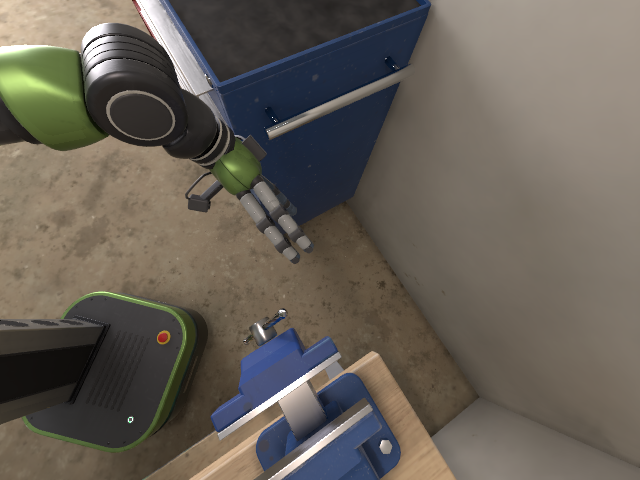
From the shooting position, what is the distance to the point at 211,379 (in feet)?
3.758

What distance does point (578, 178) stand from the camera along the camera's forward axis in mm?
446

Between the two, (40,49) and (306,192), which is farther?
(306,192)

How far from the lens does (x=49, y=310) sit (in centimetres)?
118.6

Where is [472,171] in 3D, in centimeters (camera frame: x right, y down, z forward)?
(37.2, -16.7, 62.5)

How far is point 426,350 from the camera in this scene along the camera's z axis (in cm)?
123.9

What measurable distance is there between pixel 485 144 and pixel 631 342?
0.482 m

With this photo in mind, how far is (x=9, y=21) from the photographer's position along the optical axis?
167.3 cm

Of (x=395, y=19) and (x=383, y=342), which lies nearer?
(x=395, y=19)

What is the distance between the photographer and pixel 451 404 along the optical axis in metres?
1.177

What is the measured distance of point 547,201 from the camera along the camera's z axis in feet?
1.669

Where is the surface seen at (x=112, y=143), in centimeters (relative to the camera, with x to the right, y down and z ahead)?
(-118.0, -54.9, 146.0)

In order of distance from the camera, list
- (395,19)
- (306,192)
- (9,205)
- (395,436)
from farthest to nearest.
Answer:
(9,205) > (306,192) > (395,19) > (395,436)

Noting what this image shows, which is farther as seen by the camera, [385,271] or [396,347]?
[385,271]

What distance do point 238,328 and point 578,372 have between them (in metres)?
1.185

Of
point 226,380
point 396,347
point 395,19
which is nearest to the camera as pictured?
point 395,19

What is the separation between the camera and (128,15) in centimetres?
175.4

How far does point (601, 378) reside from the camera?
59.7cm

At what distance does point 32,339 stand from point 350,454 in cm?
92.2

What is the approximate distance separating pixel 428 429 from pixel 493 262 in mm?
892

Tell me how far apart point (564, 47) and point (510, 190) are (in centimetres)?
26.1

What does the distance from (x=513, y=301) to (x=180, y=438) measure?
1.352m

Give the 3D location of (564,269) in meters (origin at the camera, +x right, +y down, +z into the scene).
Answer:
(0.521, 0.063, 0.546)
